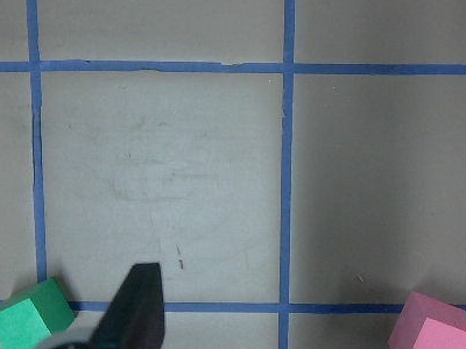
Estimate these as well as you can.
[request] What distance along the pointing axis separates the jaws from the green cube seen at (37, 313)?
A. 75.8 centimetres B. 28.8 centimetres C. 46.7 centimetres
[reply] B
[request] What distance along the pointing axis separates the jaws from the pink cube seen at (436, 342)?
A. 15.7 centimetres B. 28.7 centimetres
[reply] B
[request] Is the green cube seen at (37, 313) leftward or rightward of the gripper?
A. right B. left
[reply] B
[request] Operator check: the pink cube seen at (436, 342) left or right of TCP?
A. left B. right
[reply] B
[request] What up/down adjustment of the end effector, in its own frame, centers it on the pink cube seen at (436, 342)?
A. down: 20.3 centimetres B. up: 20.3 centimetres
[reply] A
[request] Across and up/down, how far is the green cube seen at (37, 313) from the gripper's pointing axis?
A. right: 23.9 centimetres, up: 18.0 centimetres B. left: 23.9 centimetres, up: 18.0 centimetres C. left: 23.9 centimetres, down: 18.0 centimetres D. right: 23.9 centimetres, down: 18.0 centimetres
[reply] C
